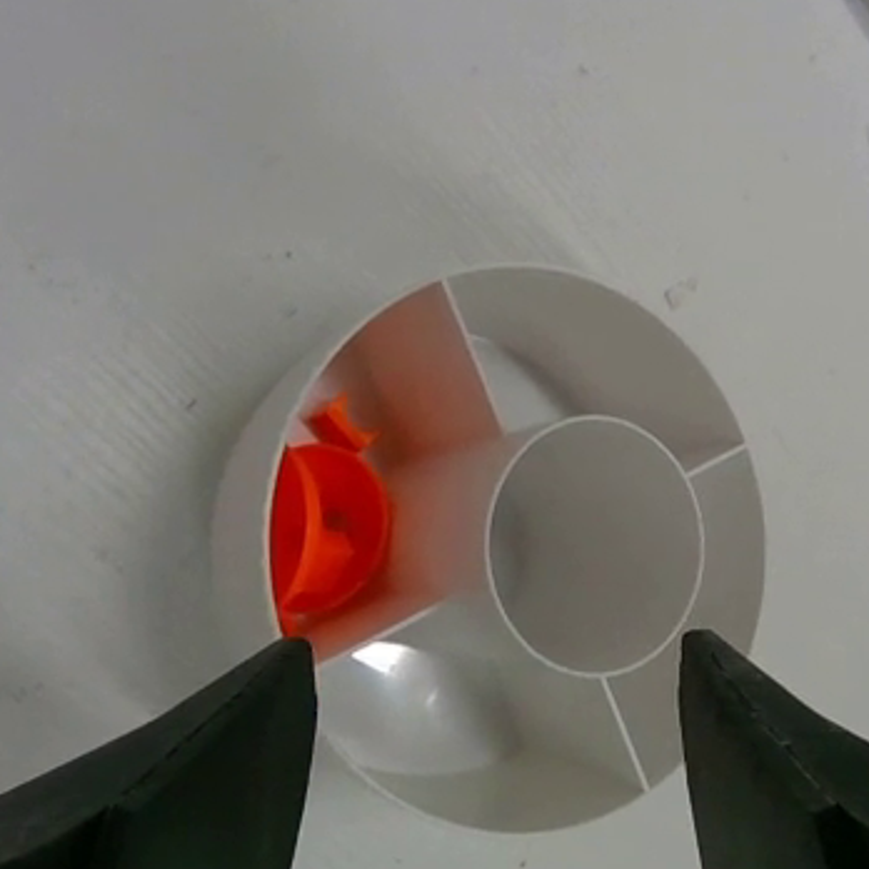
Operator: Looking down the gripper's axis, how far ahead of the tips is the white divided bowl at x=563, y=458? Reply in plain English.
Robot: Close to 0.097 meters.
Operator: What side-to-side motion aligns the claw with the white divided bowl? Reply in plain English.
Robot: From here, 0.014 meters right.
